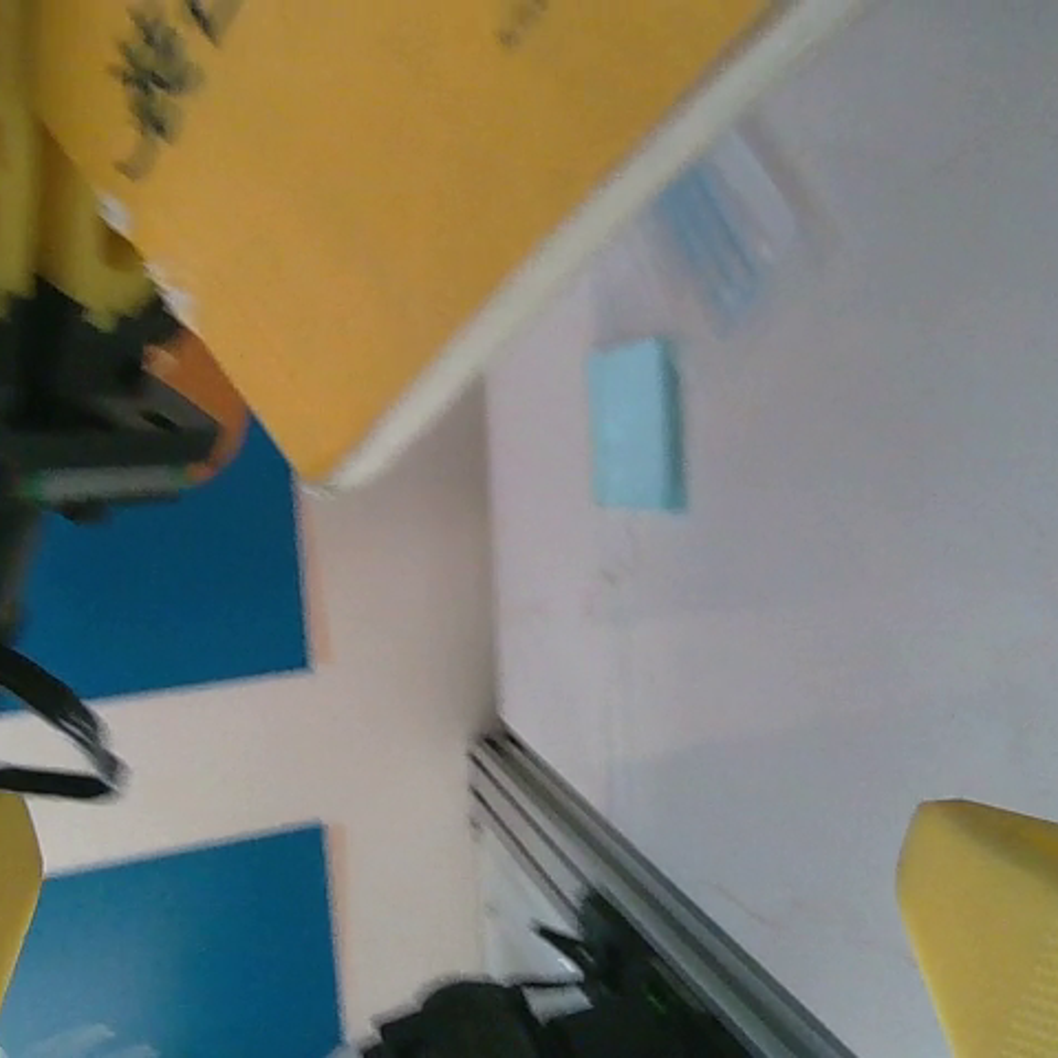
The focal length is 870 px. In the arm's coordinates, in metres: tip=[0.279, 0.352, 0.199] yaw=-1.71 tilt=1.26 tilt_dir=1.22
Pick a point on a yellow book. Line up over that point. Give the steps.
Yellow book: pixel (395, 199)
Going straight down, the gripper lands: right of the image
Gap right in the image ≈ -0.020 m
Gap up in the image ≈ 0.067 m
Image right, in the arm's axes = (cos(yaw), sin(yaw)) = (cos(-1.71), sin(-1.71)) = (-0.139, -0.990)
Image up, in the arm's axes = (-sin(yaw), cos(yaw)) = (0.990, -0.139)
Move = gap right × image right + gap up × image up = -0.020 × (-0.139, -0.990) + 0.067 × (0.990, -0.139) = (0.069, 0.010) m
Goal = tip + move = (0.279, 0.352) + (0.069, 0.010) = (0.348, 0.362) m
Length of the move = √(0.069² + 0.010²) = 0.070 m
Lined up before moving (within 0.02 m)? 0.070 ≥ 0.02, so no
